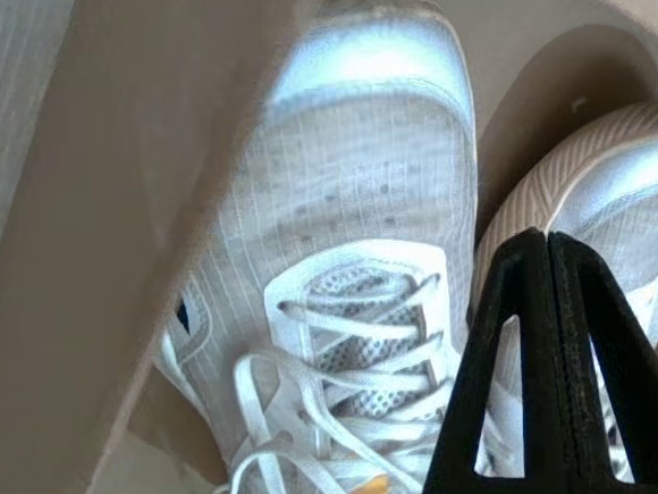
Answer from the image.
### How far is the point at 352,148 from the point at 287,226? Answer in inches.
Roughly 0.9 inches in a straight line.

### The point at 654,161 is how far from the camera? Answer in inches.
8.1 inches or so.

### Which sits further from the lens, the point at 401,101 or the point at 582,184?
The point at 582,184 is the farther one.

### Which lies at a shorter distance from the camera: the point at 45,9 or the point at 352,148?
The point at 352,148 is nearer the lens.

### What depth does the camera see the point at 287,226 at? Answer in inches.
Maybe 6.6 inches.

### Tell me how far into the scene the point at 654,244 sits, measured from the camera. Answer in inches.
Roughly 8.6 inches from the viewpoint.

